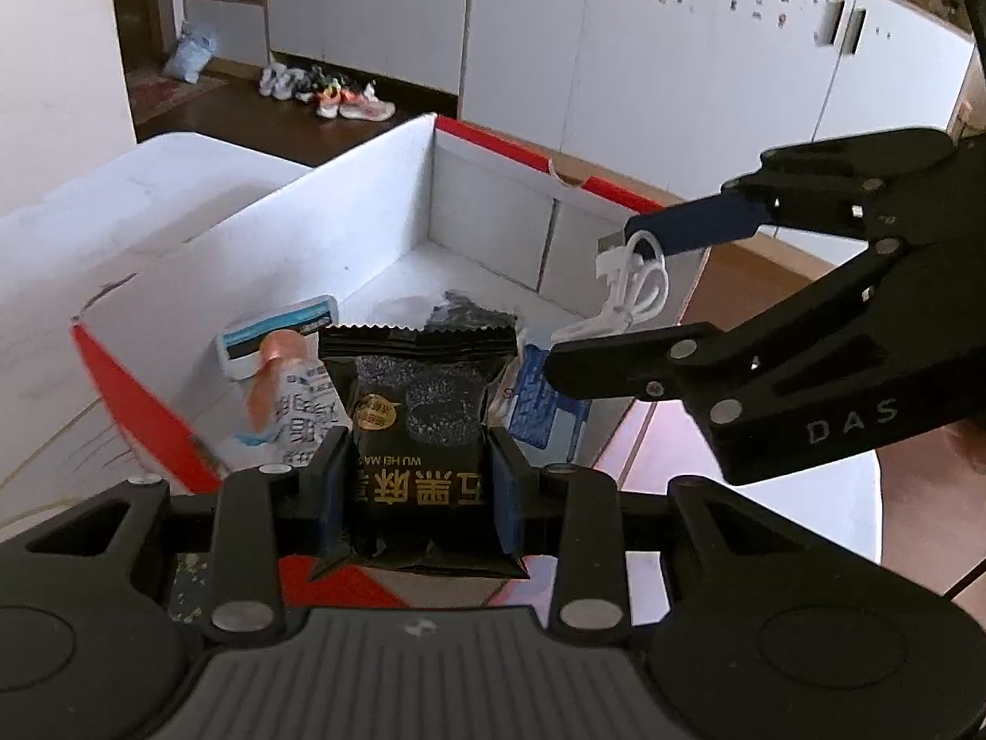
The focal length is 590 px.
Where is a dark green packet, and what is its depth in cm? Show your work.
Location: (417, 391)
Endpoints: (421, 331), (423, 573)
Span in pixels = √((423 − 421)² + (573 − 331)²) = 242 px
True span ≈ 5.3 cm
Distance = focal length × true span ÷ span in pixels = 590 × 5.3 ÷ 242 = 12.9 cm
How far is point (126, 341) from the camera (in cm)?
25.5
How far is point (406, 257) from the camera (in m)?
0.435
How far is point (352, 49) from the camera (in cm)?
226.2
